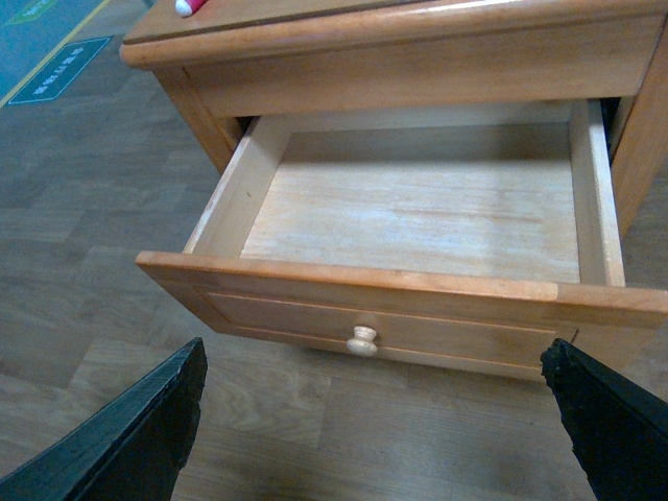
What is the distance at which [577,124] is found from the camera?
1.250 feet

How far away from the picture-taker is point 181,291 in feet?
1.180

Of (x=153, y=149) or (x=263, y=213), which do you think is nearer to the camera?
(x=263, y=213)

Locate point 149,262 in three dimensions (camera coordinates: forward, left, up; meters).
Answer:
(0.329, 0.147, -0.005)

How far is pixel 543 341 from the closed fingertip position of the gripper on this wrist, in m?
0.223

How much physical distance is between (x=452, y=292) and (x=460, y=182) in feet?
0.684

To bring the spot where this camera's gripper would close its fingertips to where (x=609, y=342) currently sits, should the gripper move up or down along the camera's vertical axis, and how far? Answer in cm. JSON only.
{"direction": "down", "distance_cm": 3.2}

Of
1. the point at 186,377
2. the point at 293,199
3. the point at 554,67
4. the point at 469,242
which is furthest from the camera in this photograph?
the point at 293,199

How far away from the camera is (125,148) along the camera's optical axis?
1.237 m

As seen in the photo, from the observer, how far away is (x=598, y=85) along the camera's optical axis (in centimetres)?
30.0

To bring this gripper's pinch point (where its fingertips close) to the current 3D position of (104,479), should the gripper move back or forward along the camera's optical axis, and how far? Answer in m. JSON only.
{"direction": "back", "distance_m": 0.038}

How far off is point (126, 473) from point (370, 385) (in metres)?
0.605

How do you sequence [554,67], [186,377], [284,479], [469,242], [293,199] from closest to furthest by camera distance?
[186,377] < [554,67] < [469,242] < [293,199] < [284,479]

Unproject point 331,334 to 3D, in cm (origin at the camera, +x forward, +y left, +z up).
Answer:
(36.2, 0.3, -6.8)

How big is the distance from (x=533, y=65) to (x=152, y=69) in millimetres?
325

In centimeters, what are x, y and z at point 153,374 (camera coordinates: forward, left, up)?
(8.2, 3.6, -2.4)

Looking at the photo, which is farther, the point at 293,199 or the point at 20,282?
the point at 20,282

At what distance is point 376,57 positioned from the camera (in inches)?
12.74

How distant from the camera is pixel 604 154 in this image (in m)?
0.323

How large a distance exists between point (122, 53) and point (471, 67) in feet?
1.003

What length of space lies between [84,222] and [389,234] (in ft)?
3.210

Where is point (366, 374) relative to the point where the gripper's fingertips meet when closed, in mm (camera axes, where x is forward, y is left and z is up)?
(554, -42, -164)

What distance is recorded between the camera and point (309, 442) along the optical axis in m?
0.620

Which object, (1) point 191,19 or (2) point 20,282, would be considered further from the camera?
(2) point 20,282

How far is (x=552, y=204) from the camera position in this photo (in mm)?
383

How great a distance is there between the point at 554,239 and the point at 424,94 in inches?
6.71

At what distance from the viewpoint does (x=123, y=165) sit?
1188mm
